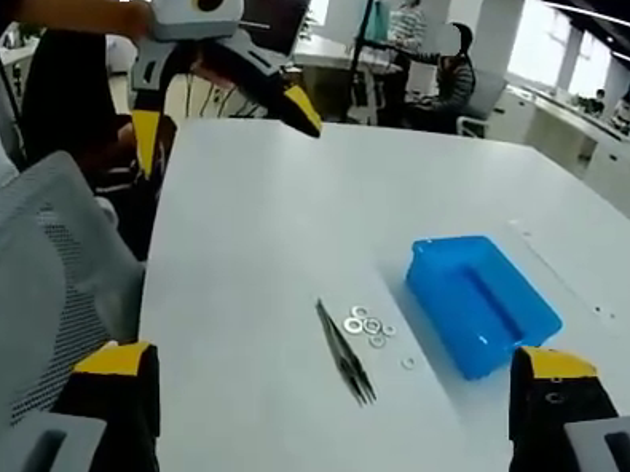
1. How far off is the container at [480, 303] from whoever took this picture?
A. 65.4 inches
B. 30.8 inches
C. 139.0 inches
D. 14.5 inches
D. 14.5 inches
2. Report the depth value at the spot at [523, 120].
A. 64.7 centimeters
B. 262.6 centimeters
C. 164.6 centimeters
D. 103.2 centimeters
B. 262.6 centimeters
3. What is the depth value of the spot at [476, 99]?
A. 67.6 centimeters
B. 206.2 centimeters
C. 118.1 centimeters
B. 206.2 centimeters
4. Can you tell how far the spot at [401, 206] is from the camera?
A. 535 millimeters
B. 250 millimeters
A. 535 millimeters
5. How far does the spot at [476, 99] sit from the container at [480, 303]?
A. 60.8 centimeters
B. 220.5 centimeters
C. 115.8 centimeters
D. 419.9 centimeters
B. 220.5 centimeters
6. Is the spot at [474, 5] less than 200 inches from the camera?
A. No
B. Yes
B. Yes
